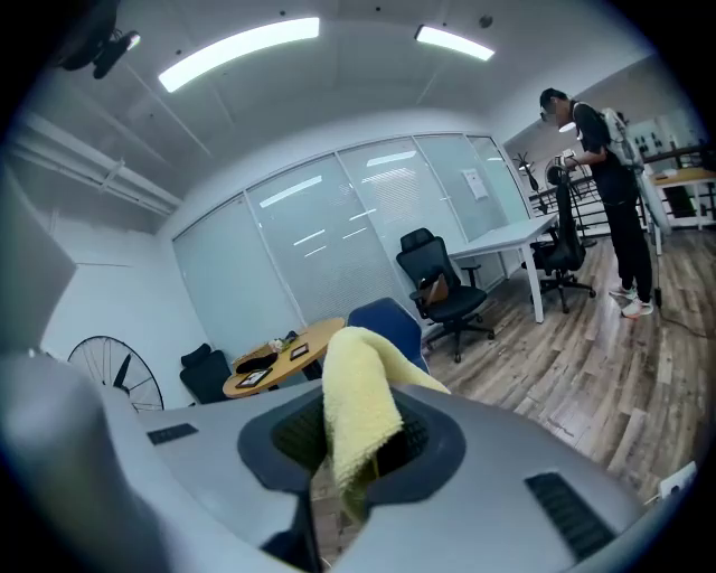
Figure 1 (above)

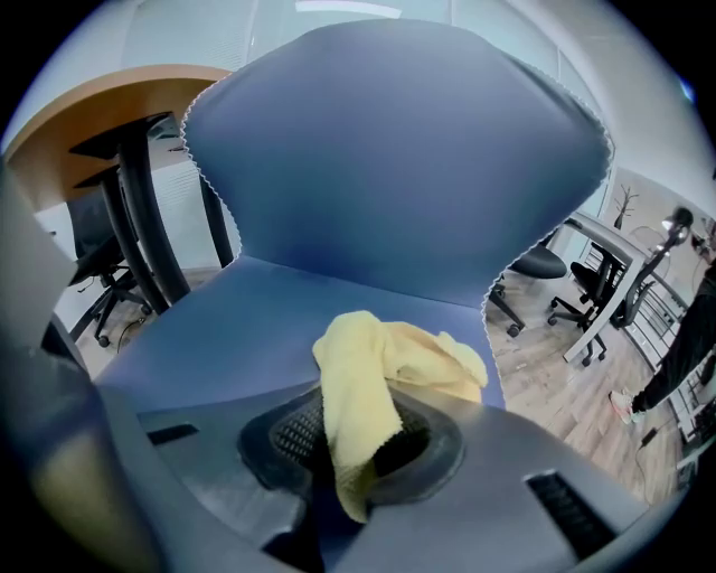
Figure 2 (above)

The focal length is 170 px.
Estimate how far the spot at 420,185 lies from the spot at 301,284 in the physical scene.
From the spot at 301,284 to the spot at 420,185 it is 0.16 m.

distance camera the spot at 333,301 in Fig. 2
The spot at 333,301 in Fig. 2 appears at a camera distance of 0.18 m.

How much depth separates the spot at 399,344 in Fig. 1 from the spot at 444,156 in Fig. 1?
The difference in camera distance, the spot at 444,156 in Fig. 1 minus the spot at 399,344 in Fig. 1, is 0.93 m.

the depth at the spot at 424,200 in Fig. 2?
From the lens, the spot at 424,200 in Fig. 2 is about 0.13 m away.

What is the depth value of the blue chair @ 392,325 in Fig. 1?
The range from the camera to the blue chair @ 392,325 in Fig. 1 is 0.88 m.

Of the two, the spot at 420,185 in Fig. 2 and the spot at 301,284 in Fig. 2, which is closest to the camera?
Comparing how far the spot at 420,185 in Fig. 2 and the spot at 301,284 in Fig. 2 are from the camera, the nearer is the spot at 420,185 in Fig. 2.

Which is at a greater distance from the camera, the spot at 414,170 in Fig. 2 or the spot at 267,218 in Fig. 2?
Comparing the spot at 414,170 in Fig. 2 with the spot at 267,218 in Fig. 2, the object at greater depth is the spot at 267,218 in Fig. 2.

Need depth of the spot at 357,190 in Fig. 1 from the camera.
From where the picture was taken, the spot at 357,190 in Fig. 1 is about 1.63 m away.

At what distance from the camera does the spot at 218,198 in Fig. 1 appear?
The spot at 218,198 in Fig. 1 appears at a camera distance of 1.37 m.

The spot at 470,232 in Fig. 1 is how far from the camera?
The range from the camera to the spot at 470,232 in Fig. 1 is 1.88 m.

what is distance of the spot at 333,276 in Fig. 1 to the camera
The depth of the spot at 333,276 in Fig. 1 is 1.63 m.

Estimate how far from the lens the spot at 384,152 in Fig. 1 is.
Measured from the camera, the spot at 384,152 in Fig. 1 is 1.67 m away.

